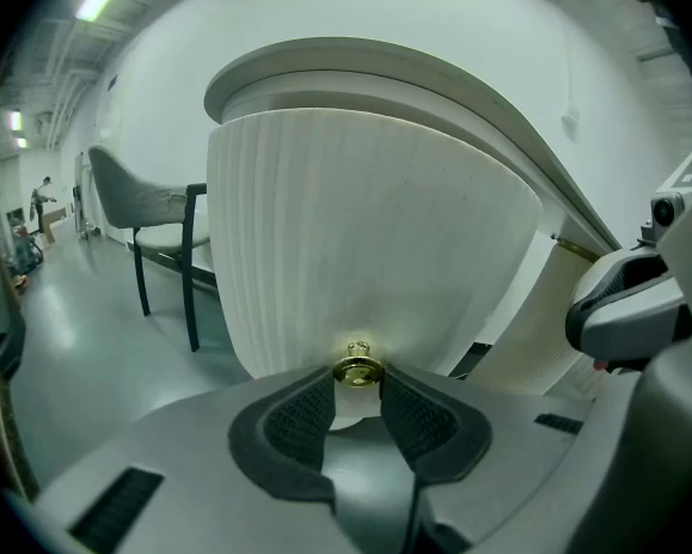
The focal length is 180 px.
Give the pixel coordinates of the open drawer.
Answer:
(369, 237)

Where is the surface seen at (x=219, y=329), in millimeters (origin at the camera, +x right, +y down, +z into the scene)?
(-650, 268, 815)

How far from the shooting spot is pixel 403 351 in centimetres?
11.2

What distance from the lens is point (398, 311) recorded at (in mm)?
104

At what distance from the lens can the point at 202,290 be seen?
1060mm

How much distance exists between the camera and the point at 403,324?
10.6 cm

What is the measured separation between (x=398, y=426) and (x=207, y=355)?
899mm

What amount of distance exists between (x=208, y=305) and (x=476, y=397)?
4.125 ft

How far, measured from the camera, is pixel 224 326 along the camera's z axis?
0.840 m

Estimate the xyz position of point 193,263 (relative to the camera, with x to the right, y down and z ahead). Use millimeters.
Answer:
(-1086, -90, 1085)

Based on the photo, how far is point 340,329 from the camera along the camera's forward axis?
0.367 feet

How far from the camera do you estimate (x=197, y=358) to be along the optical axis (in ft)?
2.085

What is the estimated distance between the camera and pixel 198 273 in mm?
1108
